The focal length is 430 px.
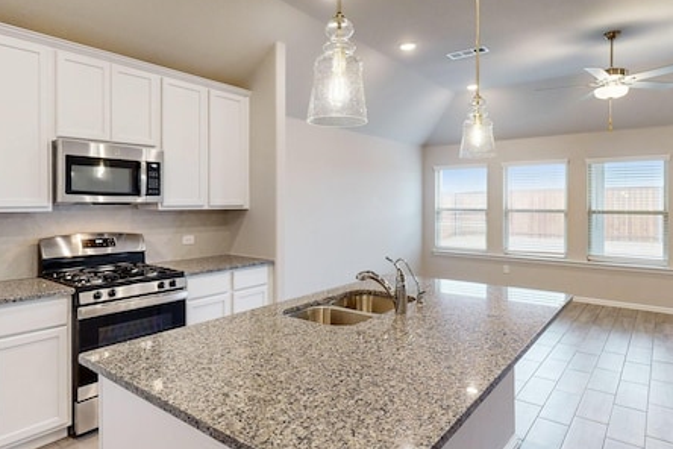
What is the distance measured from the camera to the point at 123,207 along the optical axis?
3.42 m

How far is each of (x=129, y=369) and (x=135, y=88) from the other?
97.0 inches

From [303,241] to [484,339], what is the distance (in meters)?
3.66

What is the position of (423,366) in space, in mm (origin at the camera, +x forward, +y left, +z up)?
(1489, -283, -470)

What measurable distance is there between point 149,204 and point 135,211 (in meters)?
0.25

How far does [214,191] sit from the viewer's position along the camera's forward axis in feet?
12.3

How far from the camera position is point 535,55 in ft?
15.9

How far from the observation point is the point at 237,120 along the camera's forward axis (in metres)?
3.92

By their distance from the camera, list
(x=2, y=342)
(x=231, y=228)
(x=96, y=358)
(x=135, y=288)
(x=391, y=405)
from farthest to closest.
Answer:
(x=231, y=228) > (x=135, y=288) > (x=2, y=342) > (x=96, y=358) > (x=391, y=405)

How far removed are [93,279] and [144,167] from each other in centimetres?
93

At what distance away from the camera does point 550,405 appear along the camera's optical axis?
3.45 metres

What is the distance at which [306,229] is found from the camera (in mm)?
5359

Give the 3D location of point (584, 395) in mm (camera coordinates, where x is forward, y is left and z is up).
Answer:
(3647, -1930, -1333)

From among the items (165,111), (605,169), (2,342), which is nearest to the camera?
(2,342)

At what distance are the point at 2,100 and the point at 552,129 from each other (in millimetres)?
6812

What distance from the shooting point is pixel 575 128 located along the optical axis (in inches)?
258

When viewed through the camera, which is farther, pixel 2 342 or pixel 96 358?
pixel 2 342

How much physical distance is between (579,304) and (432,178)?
296 cm

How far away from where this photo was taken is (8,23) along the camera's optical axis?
101 inches

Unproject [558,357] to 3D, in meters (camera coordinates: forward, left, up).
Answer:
(4.49, -2.15, -1.29)

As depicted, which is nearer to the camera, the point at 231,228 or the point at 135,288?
the point at 135,288

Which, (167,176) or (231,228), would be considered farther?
(231,228)

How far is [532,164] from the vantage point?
23.1 ft
